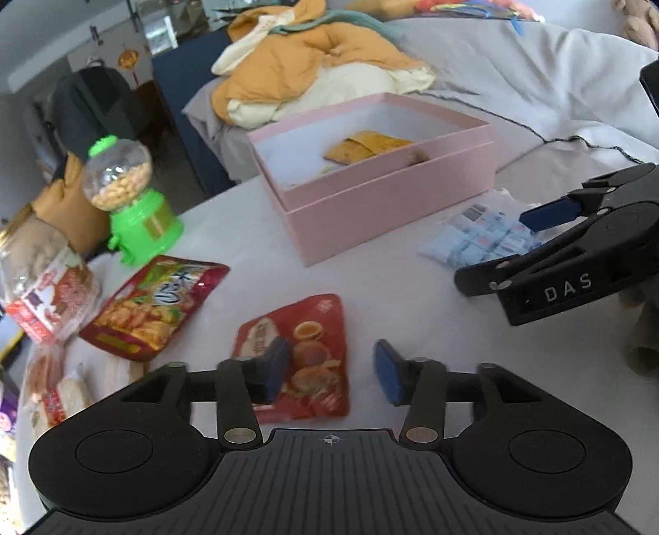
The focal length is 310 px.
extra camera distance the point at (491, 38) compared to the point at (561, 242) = 0.483 m
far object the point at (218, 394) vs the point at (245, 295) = the point at (245, 295)
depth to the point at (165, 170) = 2.367 m
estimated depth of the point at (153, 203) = 0.298 m
